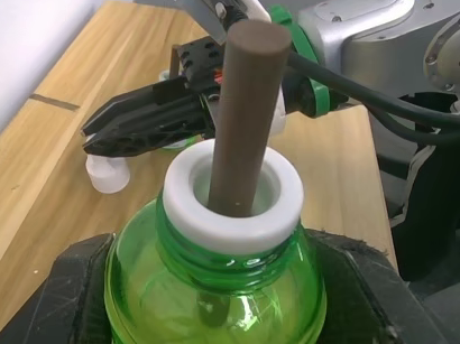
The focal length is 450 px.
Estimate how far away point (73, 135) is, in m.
0.335
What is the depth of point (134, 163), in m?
0.315
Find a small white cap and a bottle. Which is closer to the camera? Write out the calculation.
Small white cap: at (109, 174), depth ≈ 28.4 cm
Bottle: at (215, 296), depth ≈ 7.1 cm
Compare the depths: 7.1 < 28.4
Closer: bottle
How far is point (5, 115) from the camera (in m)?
0.356
